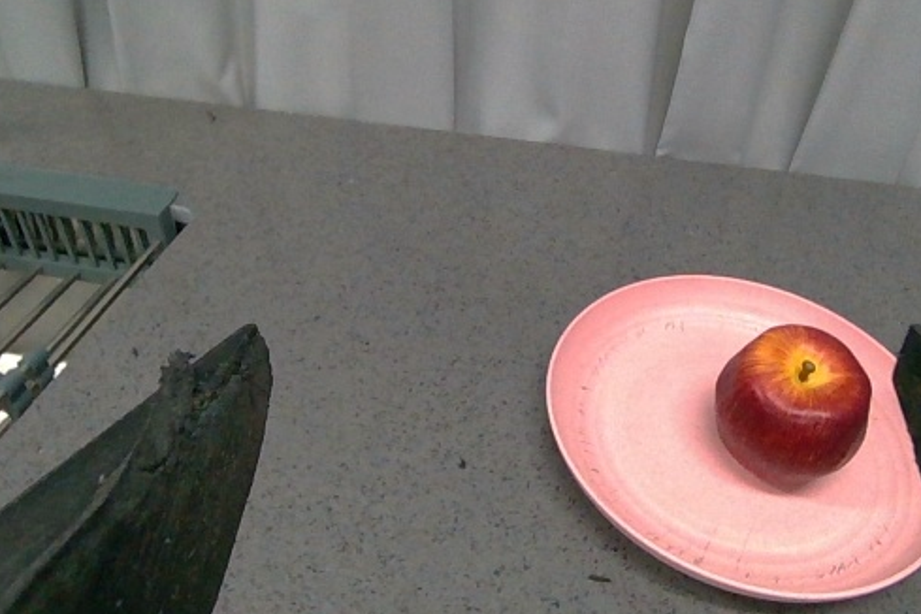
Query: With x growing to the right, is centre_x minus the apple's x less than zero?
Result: Yes.
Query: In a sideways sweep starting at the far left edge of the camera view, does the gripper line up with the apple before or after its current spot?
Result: After.
